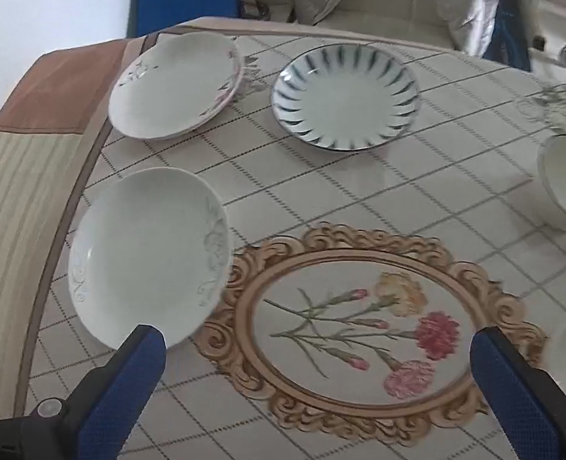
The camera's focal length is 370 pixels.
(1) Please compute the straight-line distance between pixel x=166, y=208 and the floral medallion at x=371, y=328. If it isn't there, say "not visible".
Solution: 261 mm
